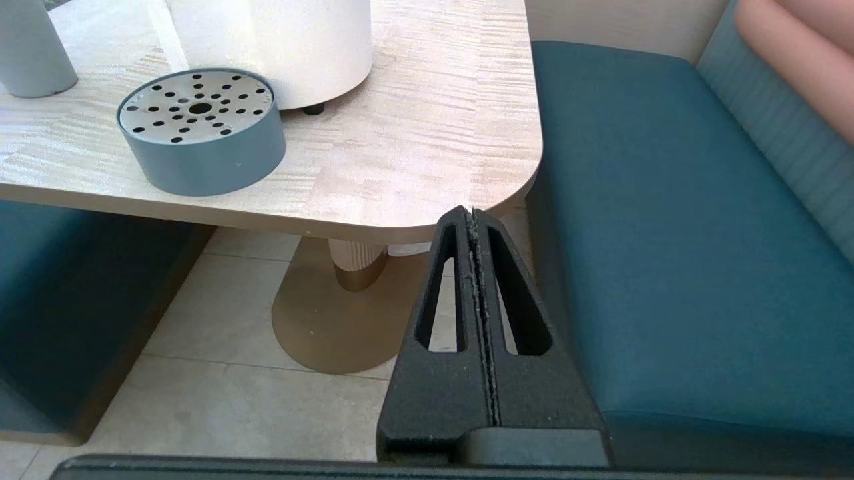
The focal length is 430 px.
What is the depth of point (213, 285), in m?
1.166
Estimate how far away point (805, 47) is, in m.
0.996
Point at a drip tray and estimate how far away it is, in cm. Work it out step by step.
Position in the image: (201, 129)
Opposite edges: (132, 150), (279, 113)
Apparent span = √((279 − 132)² + (150 − 113)²) = 152 px
True span ≈ 11.0 cm
Distance from the camera = focal length × true span / apparent span = 430 × 11.0 / 152 = 31.1 cm
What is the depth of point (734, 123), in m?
1.074
